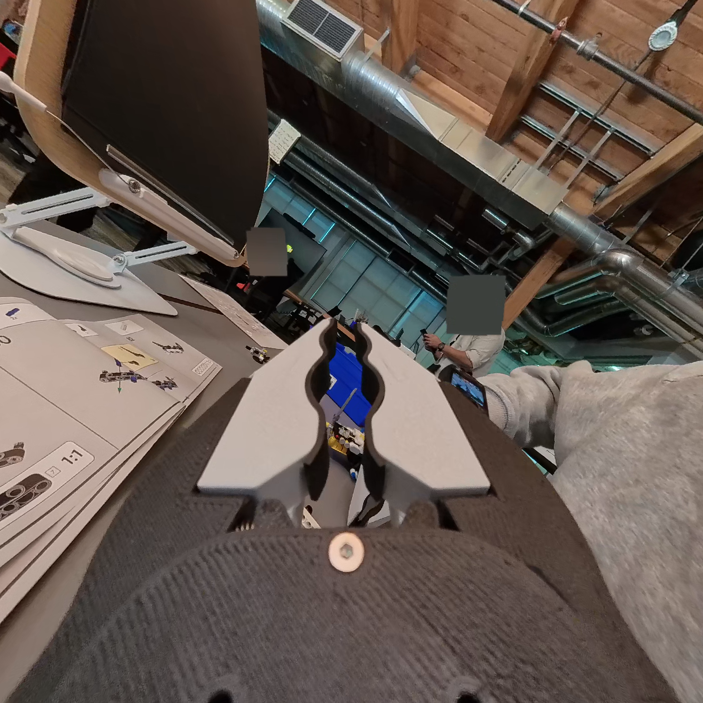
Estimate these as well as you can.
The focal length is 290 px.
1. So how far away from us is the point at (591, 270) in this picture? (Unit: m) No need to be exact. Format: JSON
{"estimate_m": 2.42}
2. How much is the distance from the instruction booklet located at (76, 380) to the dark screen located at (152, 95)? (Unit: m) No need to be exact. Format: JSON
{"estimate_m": 0.28}
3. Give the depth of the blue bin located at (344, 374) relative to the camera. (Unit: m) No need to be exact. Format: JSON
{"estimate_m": 0.71}
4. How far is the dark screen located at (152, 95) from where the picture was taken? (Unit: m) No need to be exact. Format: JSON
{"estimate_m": 0.29}
